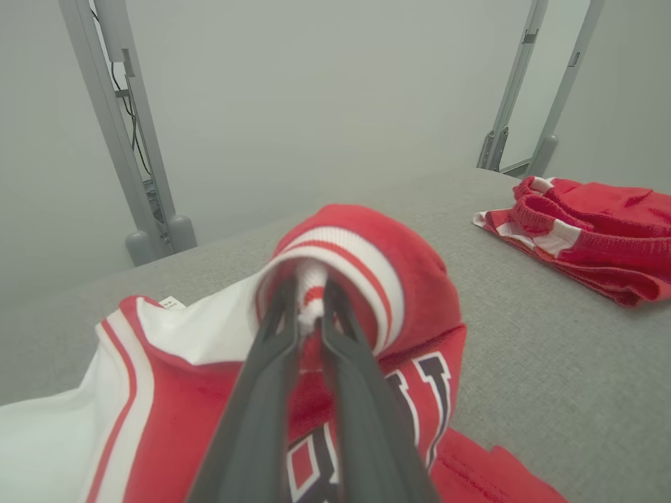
Input: Is it the case that the spot at pixel (460, 190) is closer to the camera than the spot at pixel (637, 346)? Answer yes or no.
Output: No.
Input: Relative to the spot at pixel (504, 284), how far back does the spot at pixel (464, 235) sit? (in centimeters)
Output: Approx. 6.0 cm.
Input: farther from camera: the spot at pixel (603, 345) than the spot at pixel (89, 203)? Answer yes or no.
Output: No.
Input: Range to the spot at pixel (532, 91)? (in centimeters)
Output: Approx. 98.3 cm.
Input: Find the real distance, not the image one, between the spot at pixel (504, 284) and the spot at pixel (89, 203). (in centimeters)
Output: Approx. 54.3 cm.
